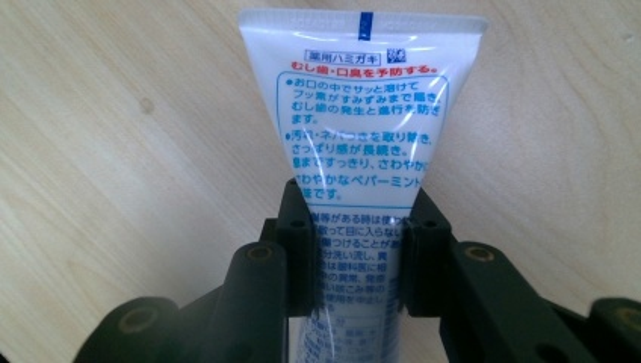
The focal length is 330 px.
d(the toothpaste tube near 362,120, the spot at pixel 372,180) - 14 mm.
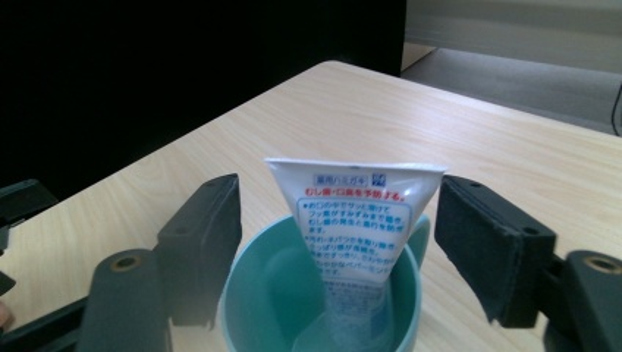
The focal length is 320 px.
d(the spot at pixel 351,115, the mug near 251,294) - 303 mm.
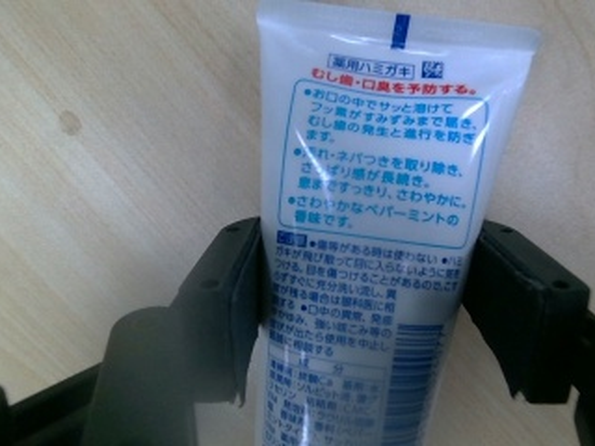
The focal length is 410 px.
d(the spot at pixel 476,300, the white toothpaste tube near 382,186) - 33 mm.
